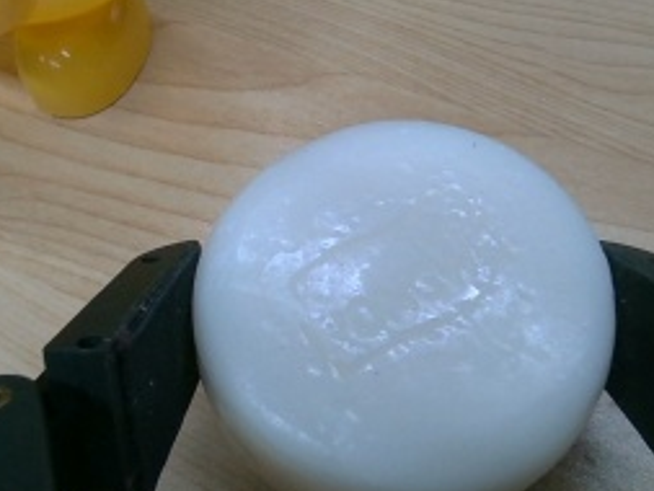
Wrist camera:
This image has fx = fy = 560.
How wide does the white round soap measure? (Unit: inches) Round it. I'd put it at 2 inches.
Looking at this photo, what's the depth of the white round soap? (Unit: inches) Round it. It's about 3 inches away.
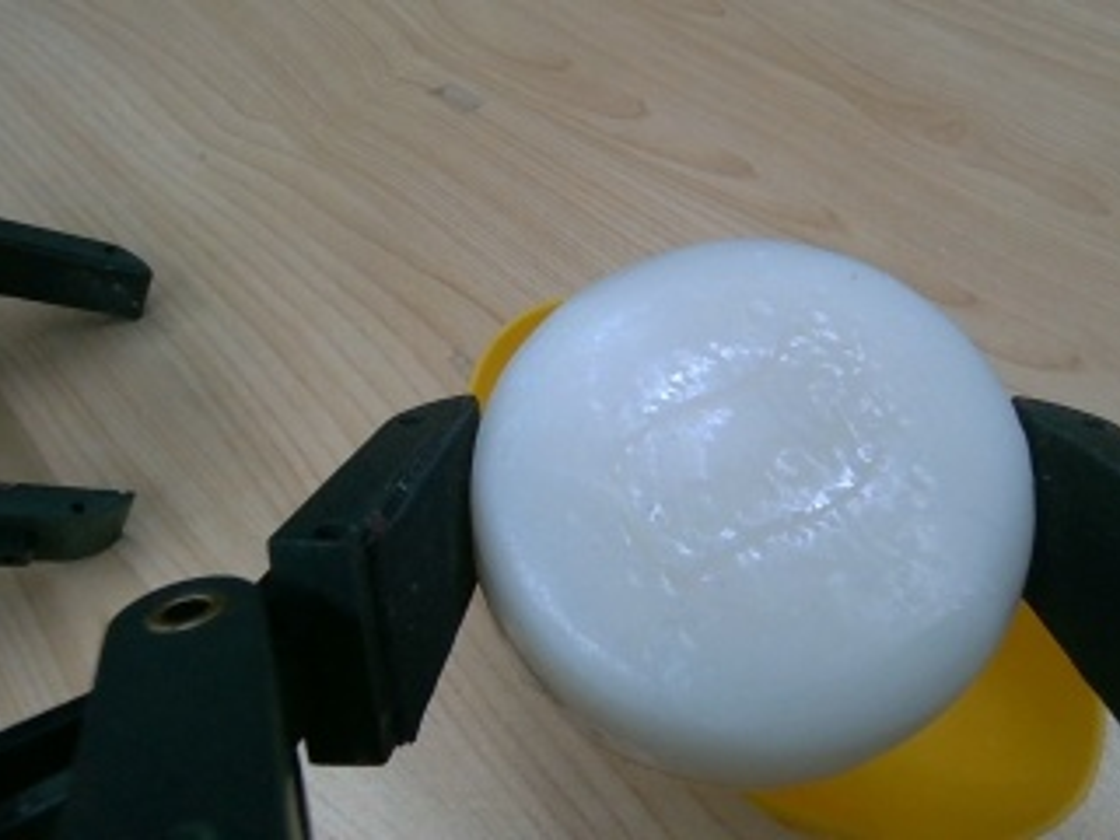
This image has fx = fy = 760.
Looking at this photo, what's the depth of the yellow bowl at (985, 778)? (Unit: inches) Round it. It's about 5 inches away.
